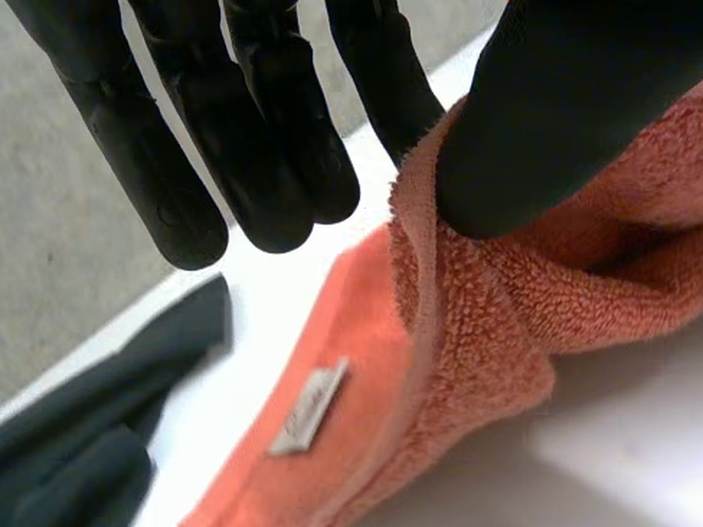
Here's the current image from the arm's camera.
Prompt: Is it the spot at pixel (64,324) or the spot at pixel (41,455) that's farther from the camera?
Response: The spot at pixel (64,324) lies farther out.

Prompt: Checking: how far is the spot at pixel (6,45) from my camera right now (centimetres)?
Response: I'd estimate 58.3 cm.

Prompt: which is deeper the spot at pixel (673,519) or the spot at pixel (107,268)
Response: The spot at pixel (107,268) is the farther one.

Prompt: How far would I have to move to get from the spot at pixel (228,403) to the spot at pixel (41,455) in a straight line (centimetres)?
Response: Just about 11.7 cm.

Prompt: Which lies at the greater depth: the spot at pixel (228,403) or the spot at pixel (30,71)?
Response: The spot at pixel (30,71) sits farther back.

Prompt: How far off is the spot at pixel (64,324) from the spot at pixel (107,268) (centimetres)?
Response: Estimated: 8.0 cm.

